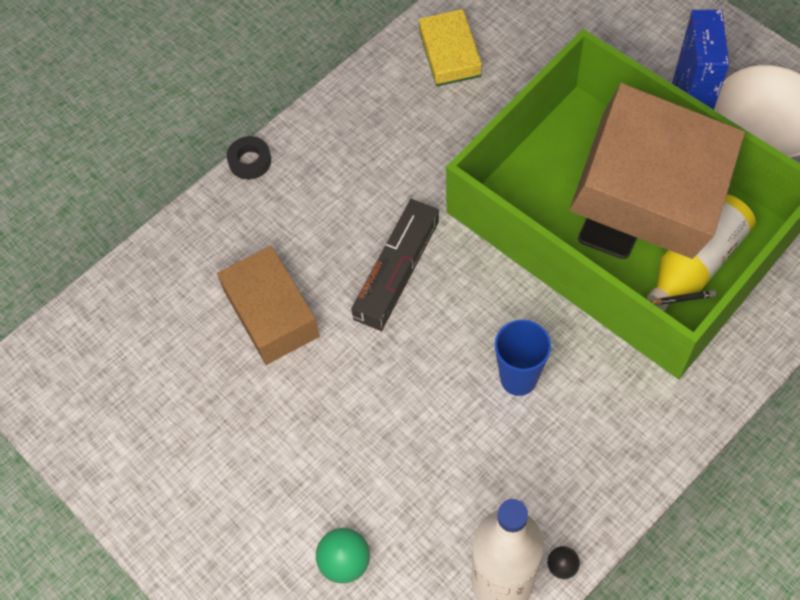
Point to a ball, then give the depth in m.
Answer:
[563,562], 1.391 m

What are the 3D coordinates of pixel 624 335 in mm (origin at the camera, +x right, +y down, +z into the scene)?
(298, 47, 1546)

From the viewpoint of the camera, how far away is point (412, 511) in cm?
146.7

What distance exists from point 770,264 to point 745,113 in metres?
0.269

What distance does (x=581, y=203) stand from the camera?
4.929 feet

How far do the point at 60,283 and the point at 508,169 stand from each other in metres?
1.075

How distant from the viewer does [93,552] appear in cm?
208.8

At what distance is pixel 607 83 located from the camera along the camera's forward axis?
5.515 feet

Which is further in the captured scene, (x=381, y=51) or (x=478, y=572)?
(x=381, y=51)

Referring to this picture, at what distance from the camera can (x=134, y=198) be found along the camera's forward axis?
241.7cm

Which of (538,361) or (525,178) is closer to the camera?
(538,361)

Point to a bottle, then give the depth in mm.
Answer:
(709, 259), 1535 mm

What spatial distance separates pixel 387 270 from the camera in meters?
1.578

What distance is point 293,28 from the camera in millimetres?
2597

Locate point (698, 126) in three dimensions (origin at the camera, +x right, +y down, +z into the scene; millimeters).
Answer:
(388, -225, 1509)

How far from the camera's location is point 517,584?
4.173 ft

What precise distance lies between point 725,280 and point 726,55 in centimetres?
30.1

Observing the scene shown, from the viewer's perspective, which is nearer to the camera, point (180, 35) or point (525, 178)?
point (525, 178)

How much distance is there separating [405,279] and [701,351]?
406 millimetres
